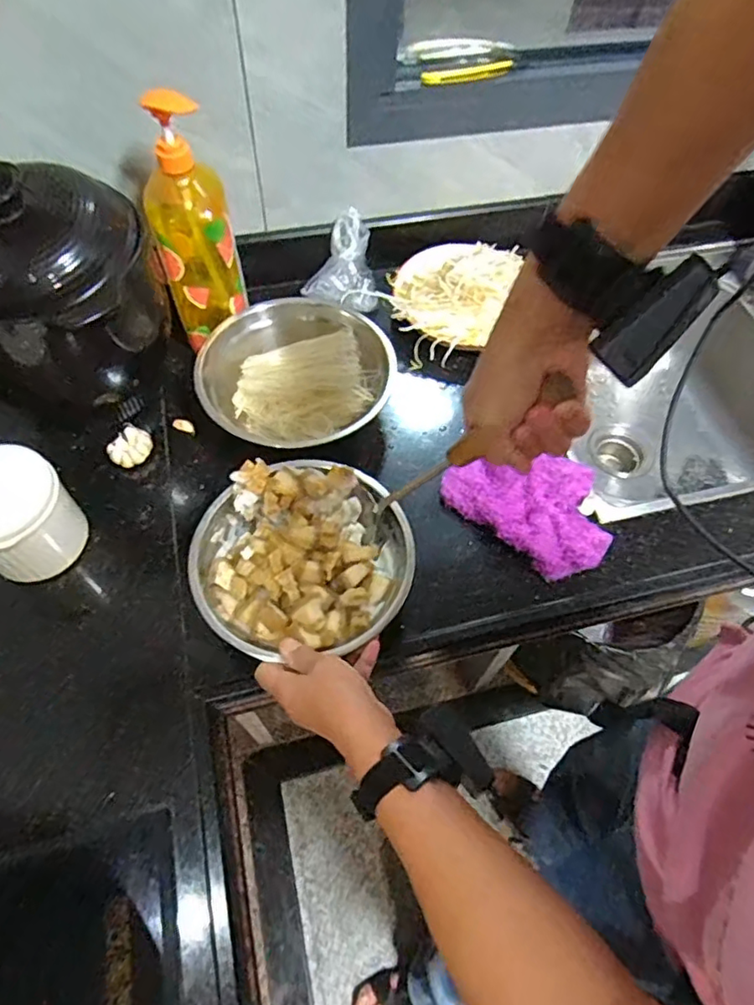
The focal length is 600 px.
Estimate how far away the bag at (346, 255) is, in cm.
82.3
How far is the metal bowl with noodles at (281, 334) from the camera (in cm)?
72.8
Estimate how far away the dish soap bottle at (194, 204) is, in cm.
67.8
